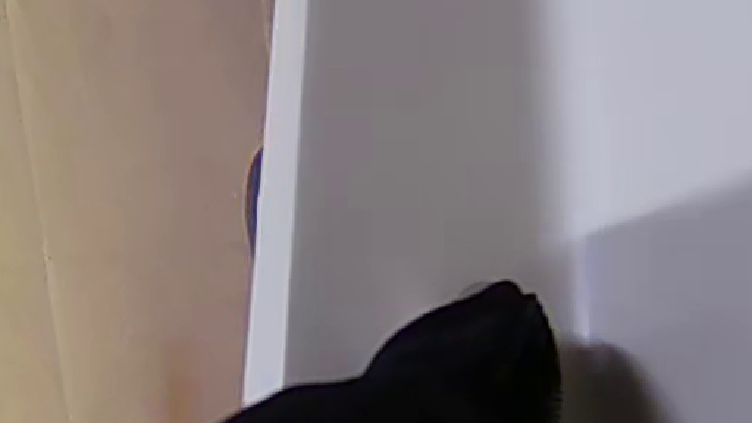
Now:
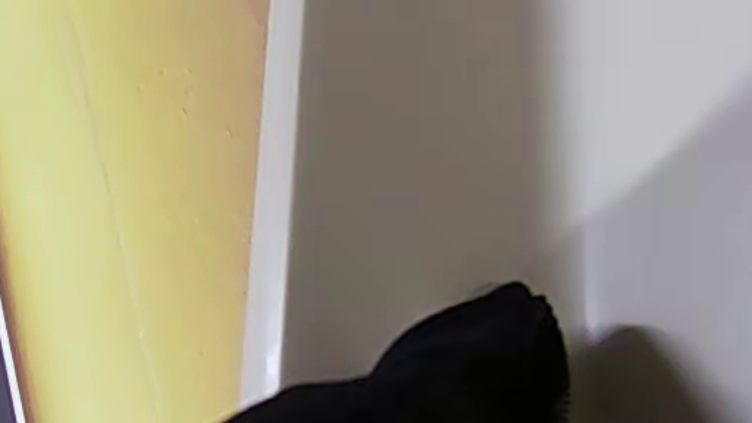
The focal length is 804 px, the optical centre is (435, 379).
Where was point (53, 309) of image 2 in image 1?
out of view
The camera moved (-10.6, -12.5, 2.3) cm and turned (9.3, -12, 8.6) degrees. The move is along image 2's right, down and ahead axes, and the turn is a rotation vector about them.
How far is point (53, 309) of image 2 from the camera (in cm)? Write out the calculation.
Match in image 1: out of view, so can't triangulate
Estimated depth ~ 36.3 cm
